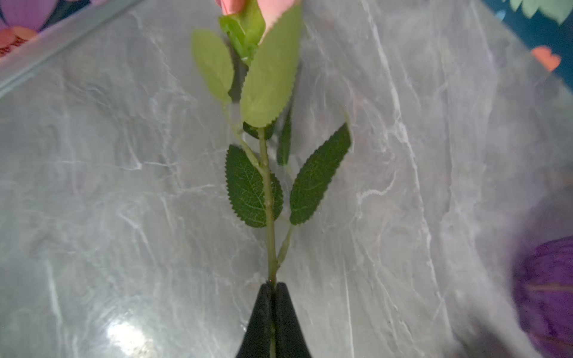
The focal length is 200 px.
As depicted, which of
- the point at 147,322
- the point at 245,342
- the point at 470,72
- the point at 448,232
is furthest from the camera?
the point at 470,72

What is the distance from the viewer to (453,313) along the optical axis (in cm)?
14.6

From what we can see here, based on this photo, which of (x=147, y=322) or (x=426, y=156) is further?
(x=426, y=156)

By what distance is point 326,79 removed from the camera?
16.0 centimetres

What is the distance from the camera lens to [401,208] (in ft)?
0.50

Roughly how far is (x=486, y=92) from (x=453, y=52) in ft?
0.15

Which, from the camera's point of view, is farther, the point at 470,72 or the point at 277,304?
the point at 470,72

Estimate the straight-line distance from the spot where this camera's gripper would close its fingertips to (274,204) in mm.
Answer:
53

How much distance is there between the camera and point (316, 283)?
0.13 metres

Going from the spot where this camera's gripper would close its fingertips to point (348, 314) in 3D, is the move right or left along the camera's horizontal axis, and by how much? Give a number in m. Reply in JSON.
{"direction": "right", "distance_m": 0.050}

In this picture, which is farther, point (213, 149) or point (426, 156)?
point (426, 156)

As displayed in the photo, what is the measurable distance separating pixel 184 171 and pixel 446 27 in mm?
267

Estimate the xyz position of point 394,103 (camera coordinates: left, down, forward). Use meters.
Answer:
(-0.101, -0.061, 0.168)

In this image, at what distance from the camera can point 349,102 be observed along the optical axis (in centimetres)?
16.0

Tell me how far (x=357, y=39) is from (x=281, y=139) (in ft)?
0.37

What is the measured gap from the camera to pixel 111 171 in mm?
123

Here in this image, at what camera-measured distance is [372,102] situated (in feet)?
0.54

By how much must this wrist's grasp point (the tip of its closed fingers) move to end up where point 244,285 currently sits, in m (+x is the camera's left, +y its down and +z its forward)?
(0.018, 0.010, 0.031)

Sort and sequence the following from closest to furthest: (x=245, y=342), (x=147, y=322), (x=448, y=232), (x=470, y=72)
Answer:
(x=245, y=342) < (x=147, y=322) < (x=448, y=232) < (x=470, y=72)

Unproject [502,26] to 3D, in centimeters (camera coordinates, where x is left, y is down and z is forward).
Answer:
(-23.6, -15.0, 20.8)

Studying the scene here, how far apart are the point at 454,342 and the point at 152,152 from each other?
0.792 ft

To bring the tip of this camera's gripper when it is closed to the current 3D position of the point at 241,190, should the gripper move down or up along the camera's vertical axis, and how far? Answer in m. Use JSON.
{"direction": "up", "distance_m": 0.045}

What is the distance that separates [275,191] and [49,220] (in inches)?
5.17

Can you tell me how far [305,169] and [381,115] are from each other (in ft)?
0.27

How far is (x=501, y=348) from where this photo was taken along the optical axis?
14.7cm

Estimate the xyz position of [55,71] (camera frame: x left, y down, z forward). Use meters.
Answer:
(0.140, -0.066, 0.127)

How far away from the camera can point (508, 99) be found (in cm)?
19.1
